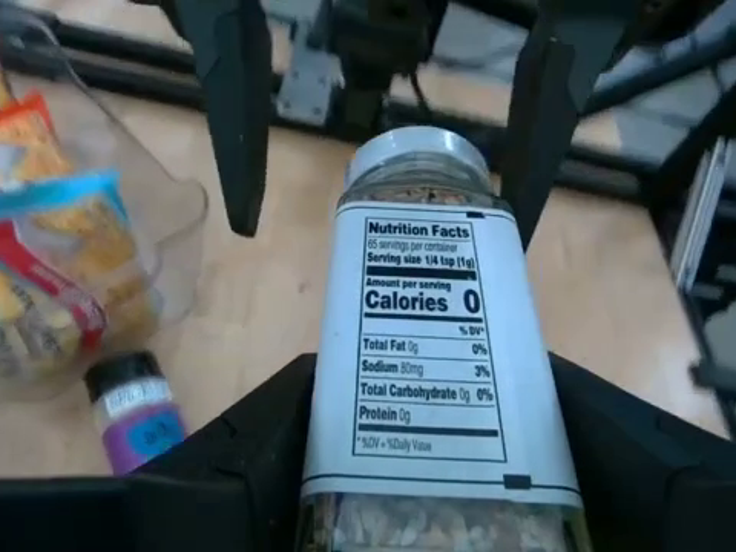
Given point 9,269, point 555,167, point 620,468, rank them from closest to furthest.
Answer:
point 620,468 < point 555,167 < point 9,269

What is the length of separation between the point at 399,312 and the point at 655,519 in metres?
0.048

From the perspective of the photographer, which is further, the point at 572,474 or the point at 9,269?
the point at 9,269

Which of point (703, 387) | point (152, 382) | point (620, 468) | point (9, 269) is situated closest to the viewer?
point (620, 468)

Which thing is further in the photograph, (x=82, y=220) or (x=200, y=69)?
(x=82, y=220)

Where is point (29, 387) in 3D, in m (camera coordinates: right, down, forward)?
(-0.209, 0.069, 0.306)

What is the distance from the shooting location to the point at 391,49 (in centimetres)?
45.9

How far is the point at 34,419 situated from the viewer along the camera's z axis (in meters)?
0.315

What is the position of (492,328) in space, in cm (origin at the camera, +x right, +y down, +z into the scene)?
(2.2, 0.9, 8.7)

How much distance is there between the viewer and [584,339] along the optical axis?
1.469ft

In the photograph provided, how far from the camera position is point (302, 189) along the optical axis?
18.86 inches

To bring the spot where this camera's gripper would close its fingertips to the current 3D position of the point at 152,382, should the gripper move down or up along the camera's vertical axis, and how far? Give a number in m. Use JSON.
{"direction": "down", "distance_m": 0.045}

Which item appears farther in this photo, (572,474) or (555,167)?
(555,167)

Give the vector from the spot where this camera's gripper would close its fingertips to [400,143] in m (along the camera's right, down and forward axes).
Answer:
(-0.002, -0.055, 0.022)

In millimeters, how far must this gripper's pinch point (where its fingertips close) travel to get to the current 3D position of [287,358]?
280

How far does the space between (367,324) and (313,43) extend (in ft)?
1.847

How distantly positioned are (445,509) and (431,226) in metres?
0.055

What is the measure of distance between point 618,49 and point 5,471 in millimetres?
374

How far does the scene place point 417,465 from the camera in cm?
7.2

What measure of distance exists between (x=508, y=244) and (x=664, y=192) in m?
0.559

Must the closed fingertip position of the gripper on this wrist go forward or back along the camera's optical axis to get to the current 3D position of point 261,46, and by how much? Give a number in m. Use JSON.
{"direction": "forward", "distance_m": 0.030}

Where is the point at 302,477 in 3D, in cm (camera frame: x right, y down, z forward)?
(-1.0, 3.0, 7.5)

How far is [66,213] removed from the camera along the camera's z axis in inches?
10.45

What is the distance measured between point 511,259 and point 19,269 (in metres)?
0.273

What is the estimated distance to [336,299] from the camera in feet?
0.303

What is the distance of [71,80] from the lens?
0.478 metres

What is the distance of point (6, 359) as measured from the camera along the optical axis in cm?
27.4
